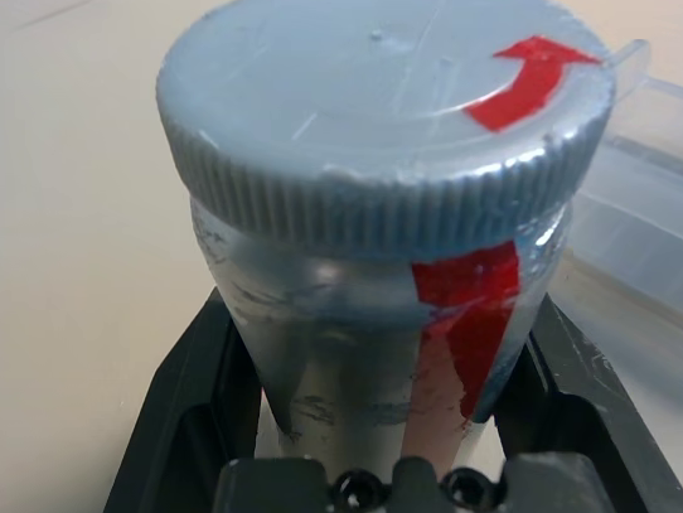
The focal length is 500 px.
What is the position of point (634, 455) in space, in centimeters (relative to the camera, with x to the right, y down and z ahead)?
(4.0, 2.7, 6.8)

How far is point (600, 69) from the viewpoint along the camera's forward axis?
0.058m

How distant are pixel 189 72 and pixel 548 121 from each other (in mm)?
42

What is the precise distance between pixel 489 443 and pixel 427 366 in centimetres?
9.0

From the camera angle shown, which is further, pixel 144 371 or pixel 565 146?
pixel 144 371

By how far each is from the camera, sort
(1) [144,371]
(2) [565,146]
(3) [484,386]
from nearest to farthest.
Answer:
(2) [565,146] < (3) [484,386] < (1) [144,371]

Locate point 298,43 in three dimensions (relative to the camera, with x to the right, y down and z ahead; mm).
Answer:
(-6, -28, 65)

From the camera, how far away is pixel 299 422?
0.293 ft

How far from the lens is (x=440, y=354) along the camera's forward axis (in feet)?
0.226

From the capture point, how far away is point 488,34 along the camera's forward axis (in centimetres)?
6.4

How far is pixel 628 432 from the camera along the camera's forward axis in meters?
0.072

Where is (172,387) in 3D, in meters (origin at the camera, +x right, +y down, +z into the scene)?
(-0.028, 0.022, 0.081)

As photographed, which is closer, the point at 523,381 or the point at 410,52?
the point at 410,52

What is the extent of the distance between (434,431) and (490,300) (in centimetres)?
3.4

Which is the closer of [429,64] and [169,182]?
[429,64]

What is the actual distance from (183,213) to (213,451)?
156 millimetres

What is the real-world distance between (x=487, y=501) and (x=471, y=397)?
0.022 metres

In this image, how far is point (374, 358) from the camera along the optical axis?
0.224ft

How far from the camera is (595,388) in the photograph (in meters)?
0.078

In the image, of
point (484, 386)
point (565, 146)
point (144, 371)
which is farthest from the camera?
point (144, 371)

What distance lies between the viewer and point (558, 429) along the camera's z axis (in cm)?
8.1

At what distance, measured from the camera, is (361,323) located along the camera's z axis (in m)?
0.063
